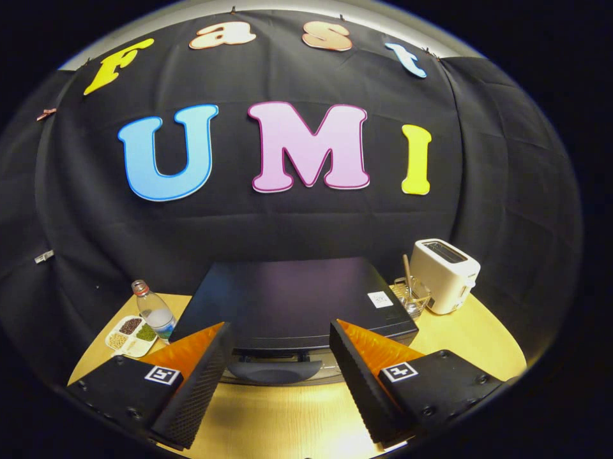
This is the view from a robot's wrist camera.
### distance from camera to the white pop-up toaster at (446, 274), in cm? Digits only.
41.7

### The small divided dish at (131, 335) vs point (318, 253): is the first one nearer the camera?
yes

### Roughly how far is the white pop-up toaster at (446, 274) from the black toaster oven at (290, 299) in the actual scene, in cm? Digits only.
38.8

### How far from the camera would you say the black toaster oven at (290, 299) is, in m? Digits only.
0.286

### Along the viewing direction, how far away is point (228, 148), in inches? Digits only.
20.4

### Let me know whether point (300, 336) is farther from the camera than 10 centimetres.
yes

